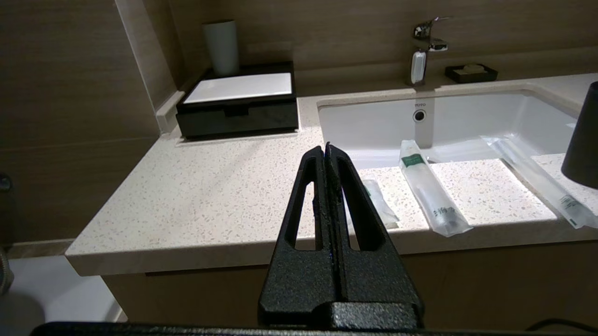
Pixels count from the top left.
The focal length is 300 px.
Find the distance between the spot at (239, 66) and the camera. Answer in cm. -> ~69.3 cm
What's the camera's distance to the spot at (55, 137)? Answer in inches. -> ~23.5 in
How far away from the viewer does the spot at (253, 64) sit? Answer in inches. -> ~30.1 in
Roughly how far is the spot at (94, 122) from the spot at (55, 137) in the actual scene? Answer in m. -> ~0.095 m
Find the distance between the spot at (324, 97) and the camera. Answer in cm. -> ~70.8 cm
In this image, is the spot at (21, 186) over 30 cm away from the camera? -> yes
